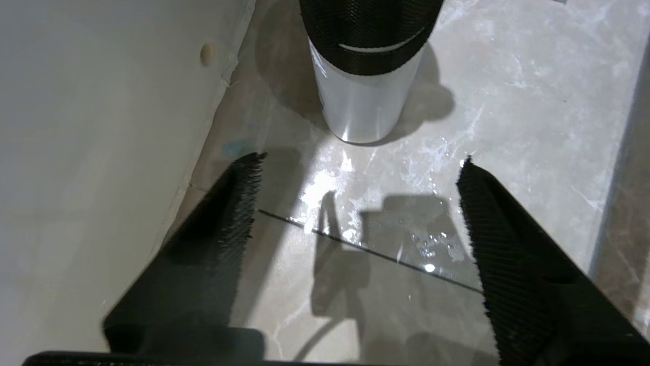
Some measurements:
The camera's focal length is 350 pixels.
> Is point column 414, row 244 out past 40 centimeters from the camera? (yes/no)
No.
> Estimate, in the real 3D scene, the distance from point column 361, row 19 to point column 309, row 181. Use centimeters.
The distance is about 17.2 centimeters.
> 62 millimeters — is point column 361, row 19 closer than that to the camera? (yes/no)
No.
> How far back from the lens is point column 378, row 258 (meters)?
Its depth is about 0.271 meters.
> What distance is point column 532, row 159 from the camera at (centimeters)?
28.5 centimeters from the camera.
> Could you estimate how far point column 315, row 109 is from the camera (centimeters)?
Depth: 30.2 centimeters.
